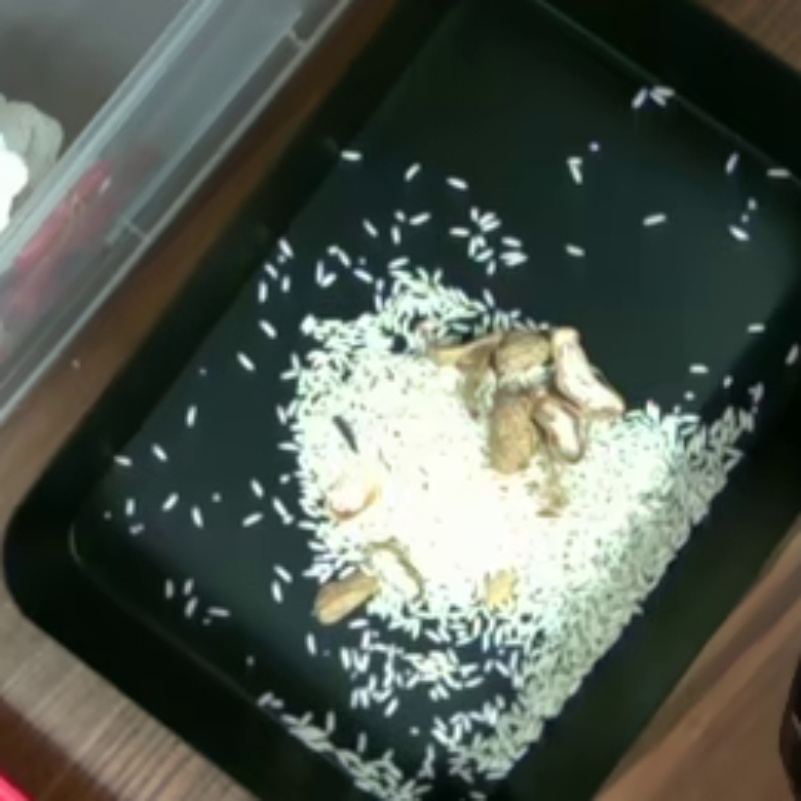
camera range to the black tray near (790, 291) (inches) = 12.9
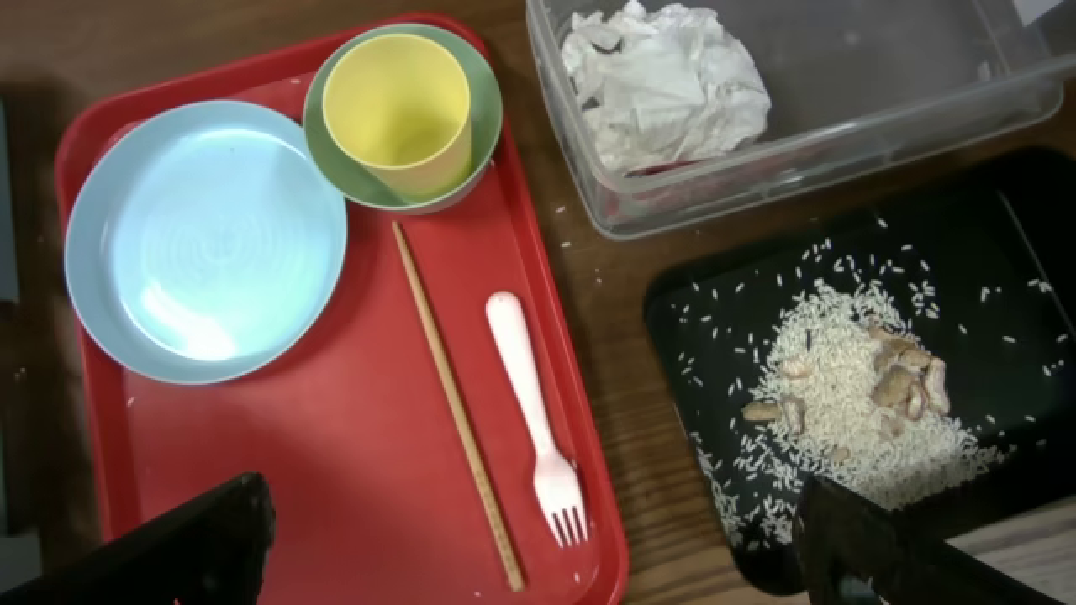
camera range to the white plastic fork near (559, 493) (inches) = 12.6
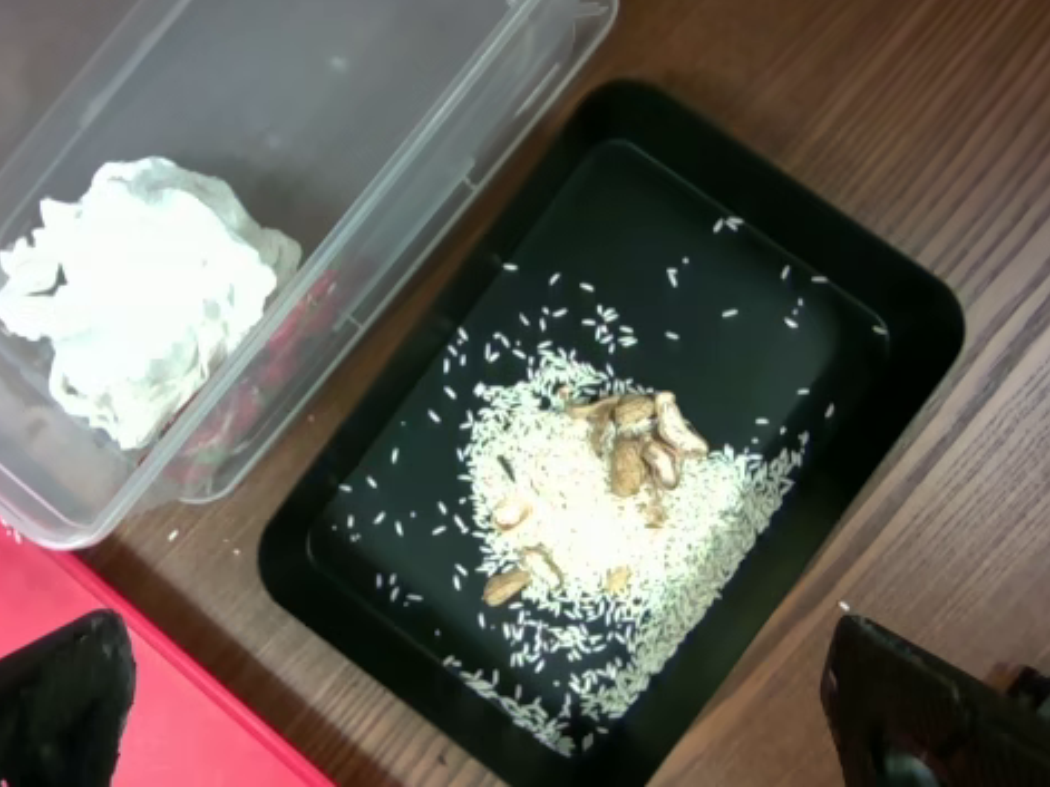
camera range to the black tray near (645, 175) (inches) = 13.3
